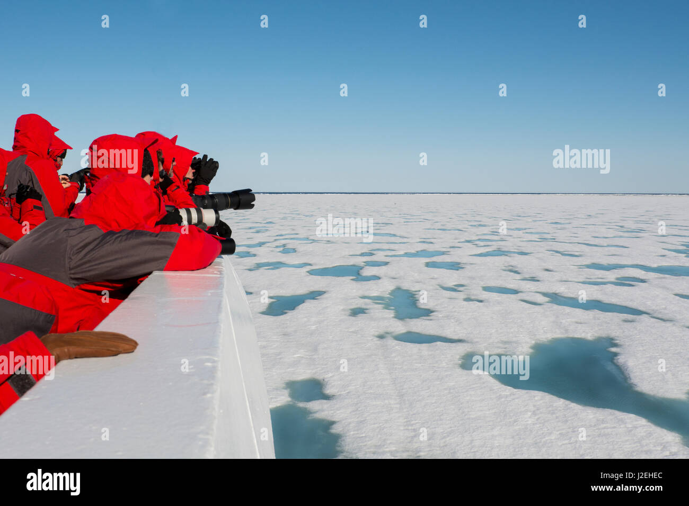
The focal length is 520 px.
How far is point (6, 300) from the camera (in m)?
1.26
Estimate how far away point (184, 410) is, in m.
0.93
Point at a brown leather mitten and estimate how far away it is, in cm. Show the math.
Pixel: (87, 344)
Edge pixels: (45, 345), (138, 343)
Size in pixels = sqrt((138 - 45)^2 + (345 - 343)^2) = 93 px
Real size ≈ 19.7 cm
Distance = focal length * real size / size in pixels = 520 * 19.7 / 93 = 110.2 cm
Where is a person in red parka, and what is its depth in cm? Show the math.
Pixel: (38, 168)
Edge pixels: (20, 116), (54, 215)
Size in pixels = sqrt((54 - 20)^2 + (215 - 116)^2) = 105 px
Real size ≈ 57.7 cm
Distance = focal length * real size / size in pixels = 520 * 57.7 / 105 = 285.8 cm
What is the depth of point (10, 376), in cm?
110.2
